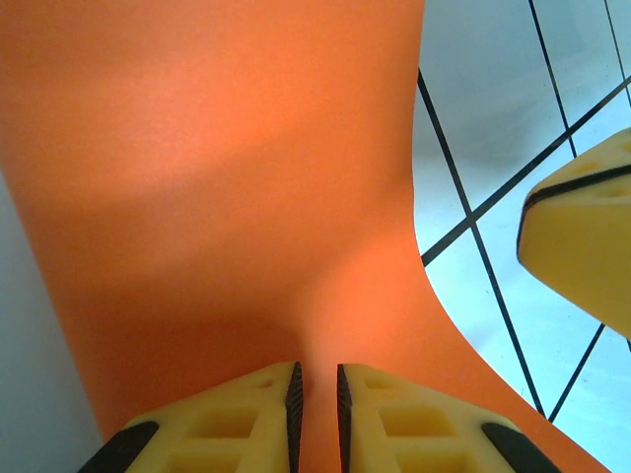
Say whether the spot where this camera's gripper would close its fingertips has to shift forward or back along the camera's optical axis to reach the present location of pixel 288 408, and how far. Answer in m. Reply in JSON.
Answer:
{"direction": "back", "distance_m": 0.023}

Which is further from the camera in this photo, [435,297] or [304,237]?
[435,297]

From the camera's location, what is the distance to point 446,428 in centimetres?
6.5

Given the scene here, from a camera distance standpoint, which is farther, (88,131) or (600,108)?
(600,108)

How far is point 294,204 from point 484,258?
8.8cm

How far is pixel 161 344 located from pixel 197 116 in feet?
0.16

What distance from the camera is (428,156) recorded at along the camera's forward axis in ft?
0.43

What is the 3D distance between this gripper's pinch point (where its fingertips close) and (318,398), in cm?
1.1

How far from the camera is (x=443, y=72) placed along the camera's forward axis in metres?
0.14

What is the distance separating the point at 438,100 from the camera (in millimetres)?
137

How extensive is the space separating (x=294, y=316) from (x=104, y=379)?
0.137 feet

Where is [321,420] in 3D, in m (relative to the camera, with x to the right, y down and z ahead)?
(0.002, 0.048, 0.102)

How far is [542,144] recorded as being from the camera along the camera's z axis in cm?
18.0

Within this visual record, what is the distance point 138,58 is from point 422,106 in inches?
3.58

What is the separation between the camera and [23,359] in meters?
0.07

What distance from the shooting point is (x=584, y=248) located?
2.83 inches

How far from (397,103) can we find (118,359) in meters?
0.10

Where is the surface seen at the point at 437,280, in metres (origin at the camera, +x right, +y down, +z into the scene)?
(0.042, 0.014, 0.131)

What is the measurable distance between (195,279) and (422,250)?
0.08 metres

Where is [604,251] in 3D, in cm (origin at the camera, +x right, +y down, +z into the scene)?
(5.2, 0.2, 6.9)

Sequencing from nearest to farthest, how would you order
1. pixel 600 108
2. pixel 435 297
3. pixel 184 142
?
pixel 184 142 < pixel 435 297 < pixel 600 108

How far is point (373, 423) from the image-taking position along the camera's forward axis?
2.50 inches

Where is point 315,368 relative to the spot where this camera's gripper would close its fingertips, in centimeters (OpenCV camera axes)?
(-0.1, -0.1, 0.6)

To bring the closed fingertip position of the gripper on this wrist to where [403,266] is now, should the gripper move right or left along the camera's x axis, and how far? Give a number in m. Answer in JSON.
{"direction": "right", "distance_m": 0.026}

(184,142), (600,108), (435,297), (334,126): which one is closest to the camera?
(184,142)

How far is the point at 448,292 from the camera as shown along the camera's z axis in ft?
0.44
